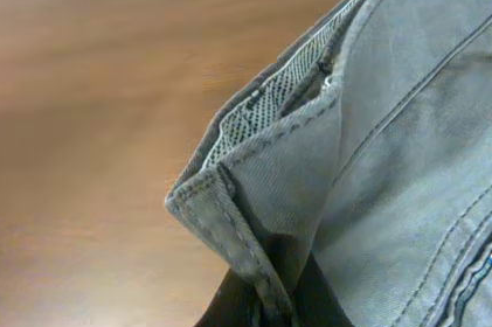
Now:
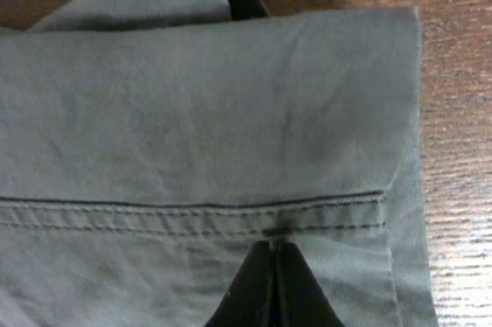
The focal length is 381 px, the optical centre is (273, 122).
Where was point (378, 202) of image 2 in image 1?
out of view
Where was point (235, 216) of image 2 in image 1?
out of view
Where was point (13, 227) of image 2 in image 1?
out of view
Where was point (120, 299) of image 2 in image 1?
out of view
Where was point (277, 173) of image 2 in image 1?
out of view
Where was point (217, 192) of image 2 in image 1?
out of view
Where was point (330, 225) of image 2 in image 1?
out of view
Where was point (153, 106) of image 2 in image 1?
out of view
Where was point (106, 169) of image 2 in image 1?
out of view
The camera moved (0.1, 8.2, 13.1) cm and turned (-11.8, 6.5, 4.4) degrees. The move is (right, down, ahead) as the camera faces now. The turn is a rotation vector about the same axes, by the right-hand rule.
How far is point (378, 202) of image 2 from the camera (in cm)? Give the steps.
Same point in image 1: out of view, so can't triangulate
Depth by eye ≈ 9.7 cm
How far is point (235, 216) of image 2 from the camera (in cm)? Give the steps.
Same point in image 1: out of view, so can't triangulate
Depth by eye ≈ 10.5 cm
